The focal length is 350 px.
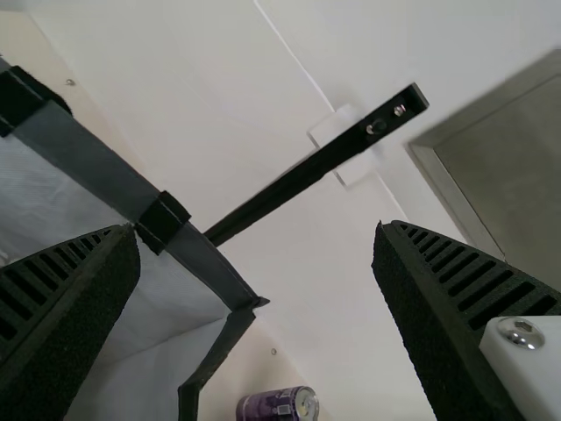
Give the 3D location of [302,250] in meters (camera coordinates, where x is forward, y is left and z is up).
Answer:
(0.621, -0.039, -0.072)

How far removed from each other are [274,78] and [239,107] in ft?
0.257

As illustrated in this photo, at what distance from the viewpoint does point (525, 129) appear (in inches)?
21.02

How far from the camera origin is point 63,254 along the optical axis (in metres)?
0.092

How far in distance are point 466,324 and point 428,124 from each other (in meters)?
0.594

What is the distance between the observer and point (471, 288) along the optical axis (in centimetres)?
7.8

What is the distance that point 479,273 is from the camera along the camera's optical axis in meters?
0.083

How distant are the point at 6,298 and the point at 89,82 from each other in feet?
2.448

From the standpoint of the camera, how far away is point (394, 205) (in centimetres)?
51.4

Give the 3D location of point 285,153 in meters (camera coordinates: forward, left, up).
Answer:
(0.556, -0.007, 0.092)

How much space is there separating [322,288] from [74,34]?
2.216ft

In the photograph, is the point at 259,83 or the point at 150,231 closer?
the point at 150,231

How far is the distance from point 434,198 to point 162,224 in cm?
54.8

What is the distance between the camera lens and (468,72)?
0.540 meters

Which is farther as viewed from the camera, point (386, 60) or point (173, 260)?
point (386, 60)

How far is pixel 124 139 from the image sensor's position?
0.707m

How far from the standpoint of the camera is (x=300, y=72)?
49.7cm

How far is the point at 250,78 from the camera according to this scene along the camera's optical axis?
0.530m

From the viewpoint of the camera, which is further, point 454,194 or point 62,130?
point 454,194

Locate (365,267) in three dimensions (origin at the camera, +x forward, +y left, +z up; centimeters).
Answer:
(58.0, -14.3, -9.6)

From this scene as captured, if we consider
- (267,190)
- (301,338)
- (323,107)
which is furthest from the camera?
(301,338)

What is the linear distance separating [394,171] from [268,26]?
1.105 ft

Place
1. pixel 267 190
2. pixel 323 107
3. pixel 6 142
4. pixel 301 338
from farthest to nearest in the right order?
pixel 301 338
pixel 267 190
pixel 323 107
pixel 6 142
